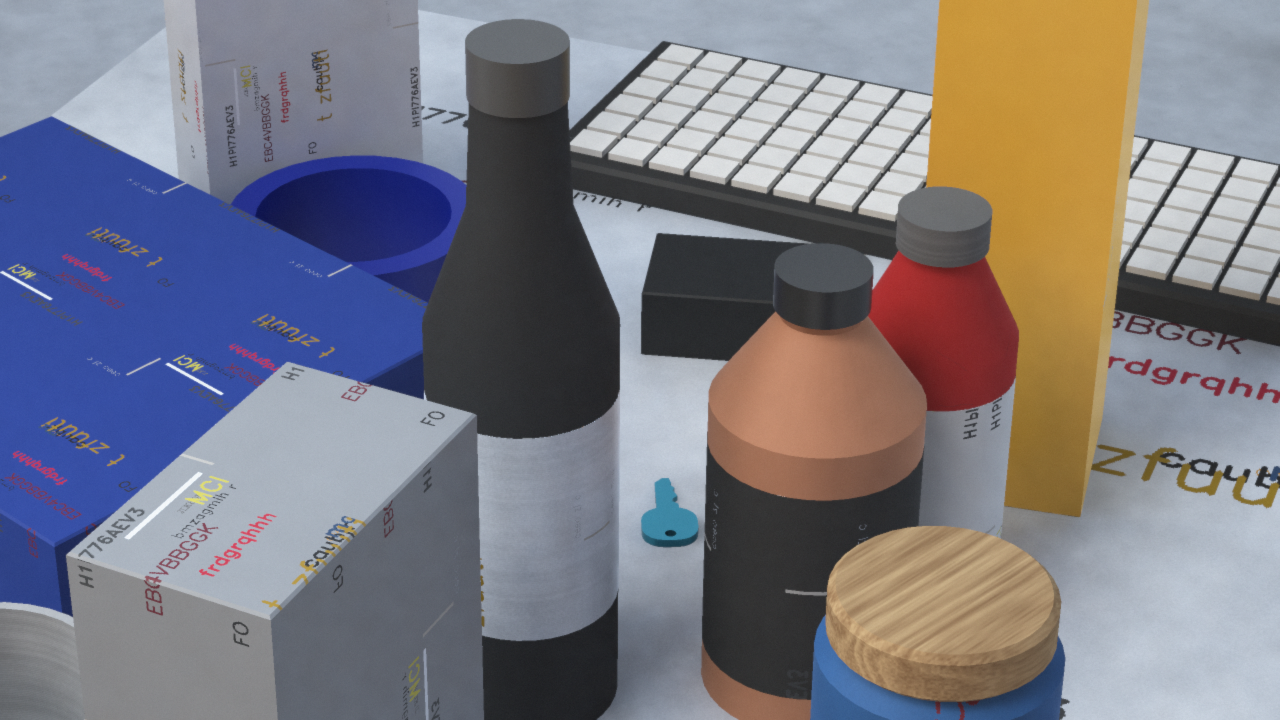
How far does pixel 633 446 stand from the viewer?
1059 millimetres

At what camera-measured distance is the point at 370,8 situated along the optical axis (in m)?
1.128

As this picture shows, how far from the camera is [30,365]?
3.119 feet

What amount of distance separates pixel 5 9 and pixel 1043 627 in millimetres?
2781

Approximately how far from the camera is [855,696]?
28.65 inches

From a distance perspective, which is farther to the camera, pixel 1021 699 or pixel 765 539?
pixel 765 539

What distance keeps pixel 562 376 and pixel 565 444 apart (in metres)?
0.024

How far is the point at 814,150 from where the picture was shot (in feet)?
4.025

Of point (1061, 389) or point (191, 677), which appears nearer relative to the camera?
point (191, 677)

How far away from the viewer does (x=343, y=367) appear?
95.2 centimetres

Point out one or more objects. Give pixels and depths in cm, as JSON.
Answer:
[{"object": "jar", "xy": [938, 631], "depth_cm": 72.0}, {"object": "bottle", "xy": [533, 385], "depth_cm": 84.3}]

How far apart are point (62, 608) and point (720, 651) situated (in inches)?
8.16

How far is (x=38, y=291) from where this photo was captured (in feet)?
3.256

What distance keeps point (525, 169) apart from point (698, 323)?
289 mm

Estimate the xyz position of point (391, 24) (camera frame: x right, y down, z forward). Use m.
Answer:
(-0.099, -0.133, 1.136)

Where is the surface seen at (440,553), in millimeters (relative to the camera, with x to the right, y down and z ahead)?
(-54, 53, 781)

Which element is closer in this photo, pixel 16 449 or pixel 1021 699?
pixel 1021 699

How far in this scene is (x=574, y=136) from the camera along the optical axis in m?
1.242
